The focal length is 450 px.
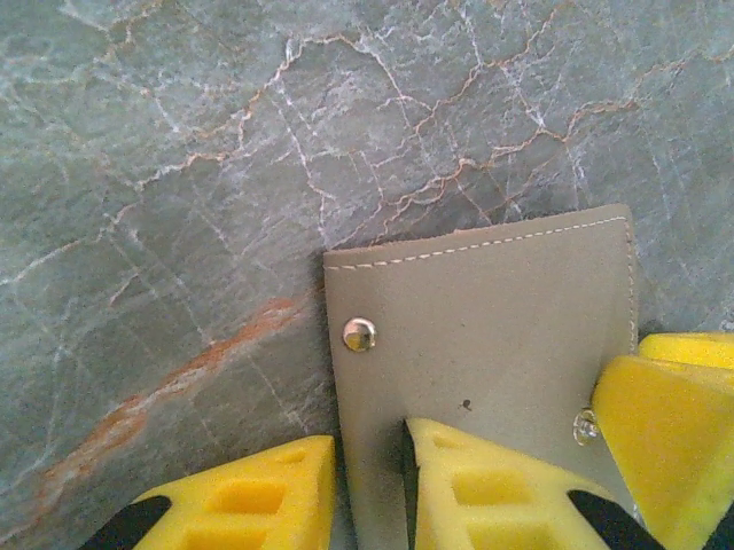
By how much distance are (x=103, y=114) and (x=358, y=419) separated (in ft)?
0.233

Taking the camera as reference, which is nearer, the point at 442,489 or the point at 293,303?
the point at 442,489

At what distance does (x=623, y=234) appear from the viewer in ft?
0.373

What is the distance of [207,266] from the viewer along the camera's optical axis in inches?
3.21

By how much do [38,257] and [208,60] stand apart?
4.3 centimetres

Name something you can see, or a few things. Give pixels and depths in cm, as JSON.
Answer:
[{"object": "card holder", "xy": [482, 331], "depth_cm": 9.7}, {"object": "small shiny snap", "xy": [360, 334], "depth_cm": 8.8}]

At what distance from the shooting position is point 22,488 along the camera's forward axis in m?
0.073

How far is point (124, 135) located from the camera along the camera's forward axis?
0.074 meters

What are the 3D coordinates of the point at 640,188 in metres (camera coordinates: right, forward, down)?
(0.081, 0.130, -0.026)

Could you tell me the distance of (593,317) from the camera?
0.363 ft

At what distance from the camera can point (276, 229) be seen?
0.086m

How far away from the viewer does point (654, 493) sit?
87mm

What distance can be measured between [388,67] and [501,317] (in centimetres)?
5.9

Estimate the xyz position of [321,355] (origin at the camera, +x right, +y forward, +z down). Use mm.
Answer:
(-8, 93, 16)

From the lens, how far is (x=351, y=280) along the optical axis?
0.087 m

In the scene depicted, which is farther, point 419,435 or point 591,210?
point 591,210

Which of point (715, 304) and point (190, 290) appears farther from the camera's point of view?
point (715, 304)

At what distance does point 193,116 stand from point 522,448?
0.330 ft
